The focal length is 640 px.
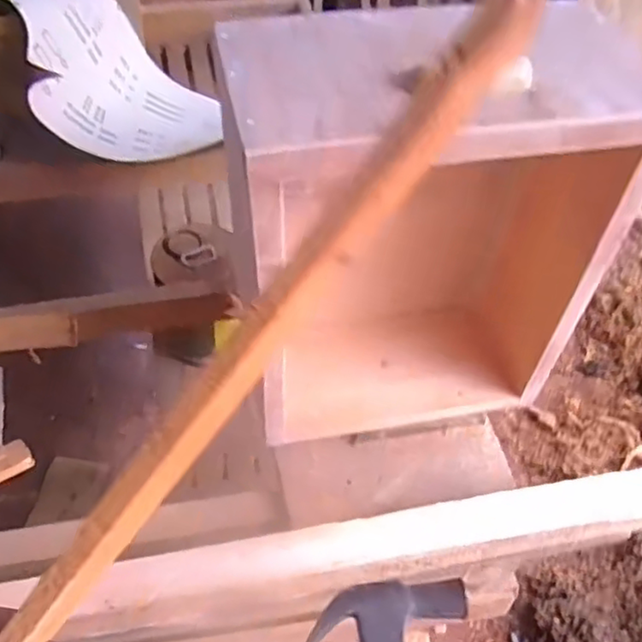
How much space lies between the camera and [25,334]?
82.3cm

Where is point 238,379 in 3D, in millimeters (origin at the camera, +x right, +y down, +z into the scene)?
(-31, 24, 236)

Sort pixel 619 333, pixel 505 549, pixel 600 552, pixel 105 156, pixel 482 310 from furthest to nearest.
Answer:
pixel 619 333 → pixel 600 552 → pixel 105 156 → pixel 482 310 → pixel 505 549

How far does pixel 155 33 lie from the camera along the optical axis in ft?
4.52

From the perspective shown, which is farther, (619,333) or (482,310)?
(619,333)

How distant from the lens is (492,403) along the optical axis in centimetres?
78.1

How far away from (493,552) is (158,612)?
1.164 feet

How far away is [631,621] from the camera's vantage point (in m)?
1.21

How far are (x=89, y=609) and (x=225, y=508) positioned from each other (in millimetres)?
179

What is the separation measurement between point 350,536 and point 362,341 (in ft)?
0.88

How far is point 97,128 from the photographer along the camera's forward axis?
1.05 m

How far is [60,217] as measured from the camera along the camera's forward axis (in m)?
1.97

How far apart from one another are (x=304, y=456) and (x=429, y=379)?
19.4 centimetres

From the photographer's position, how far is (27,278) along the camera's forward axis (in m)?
1.94

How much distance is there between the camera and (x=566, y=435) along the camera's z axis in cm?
164.7

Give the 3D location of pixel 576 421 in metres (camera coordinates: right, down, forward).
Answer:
(0.675, 0.278, 1.667)

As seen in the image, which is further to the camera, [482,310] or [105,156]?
[105,156]

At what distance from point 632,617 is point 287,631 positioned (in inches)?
30.20

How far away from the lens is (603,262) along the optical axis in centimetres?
61.9

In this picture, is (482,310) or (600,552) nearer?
(482,310)

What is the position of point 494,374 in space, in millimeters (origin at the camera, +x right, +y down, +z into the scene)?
(211, 73, 778)

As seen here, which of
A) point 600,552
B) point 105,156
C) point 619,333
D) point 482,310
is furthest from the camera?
point 619,333

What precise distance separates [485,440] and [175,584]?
39.1 cm
